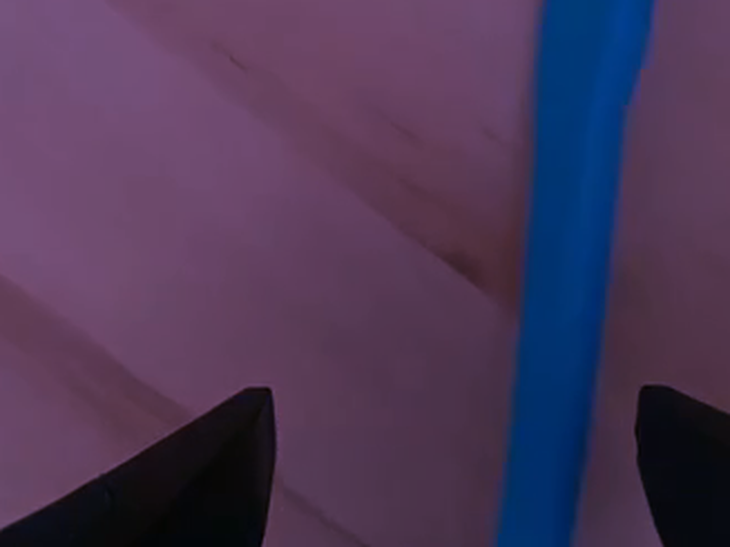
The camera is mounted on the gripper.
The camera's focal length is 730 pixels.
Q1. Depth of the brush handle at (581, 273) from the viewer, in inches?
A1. About 4.5 inches.

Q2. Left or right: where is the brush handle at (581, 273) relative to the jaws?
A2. Right.

